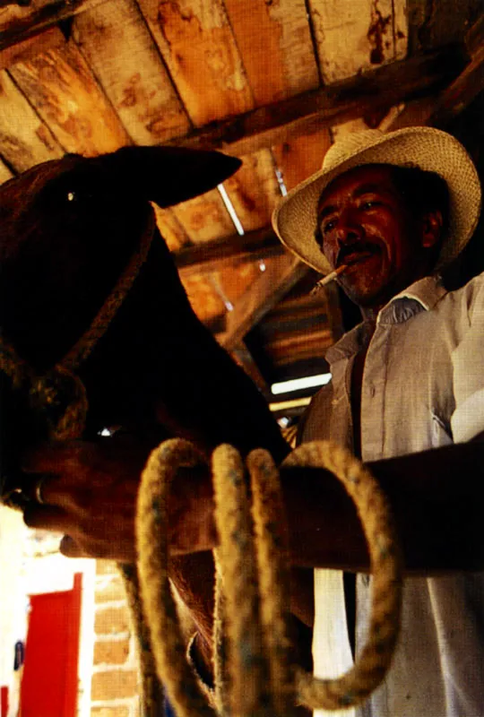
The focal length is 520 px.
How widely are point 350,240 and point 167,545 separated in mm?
1163

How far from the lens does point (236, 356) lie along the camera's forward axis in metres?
3.04

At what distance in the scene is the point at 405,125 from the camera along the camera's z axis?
75.0 inches

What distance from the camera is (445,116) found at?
5.77ft

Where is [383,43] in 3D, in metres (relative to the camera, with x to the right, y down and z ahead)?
(0.47, -1.04, 1.73)

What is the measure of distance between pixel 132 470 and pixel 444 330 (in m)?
0.72

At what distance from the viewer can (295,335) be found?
3254mm

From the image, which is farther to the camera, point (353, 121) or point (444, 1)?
point (353, 121)

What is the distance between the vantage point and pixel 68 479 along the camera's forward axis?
25.8 inches

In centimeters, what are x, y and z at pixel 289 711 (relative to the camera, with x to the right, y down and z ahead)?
(4, 29, 44)

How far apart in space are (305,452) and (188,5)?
1576 mm

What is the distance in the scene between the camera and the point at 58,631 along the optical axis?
3.01 metres

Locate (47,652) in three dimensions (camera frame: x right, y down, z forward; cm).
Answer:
(-113, 170, 302)

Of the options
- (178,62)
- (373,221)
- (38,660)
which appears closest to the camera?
(373,221)

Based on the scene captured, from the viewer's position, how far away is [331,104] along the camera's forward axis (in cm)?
185

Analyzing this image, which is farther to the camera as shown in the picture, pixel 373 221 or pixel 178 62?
pixel 178 62

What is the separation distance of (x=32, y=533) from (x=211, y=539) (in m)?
3.04

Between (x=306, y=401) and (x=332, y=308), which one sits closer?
(x=332, y=308)

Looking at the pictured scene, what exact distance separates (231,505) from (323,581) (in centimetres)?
56

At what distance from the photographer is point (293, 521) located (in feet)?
1.92

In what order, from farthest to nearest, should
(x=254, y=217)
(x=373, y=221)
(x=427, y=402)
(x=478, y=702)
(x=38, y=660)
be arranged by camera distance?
(x=38, y=660) → (x=254, y=217) → (x=373, y=221) → (x=427, y=402) → (x=478, y=702)

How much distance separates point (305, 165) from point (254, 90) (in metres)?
0.41

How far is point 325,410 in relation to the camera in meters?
1.41
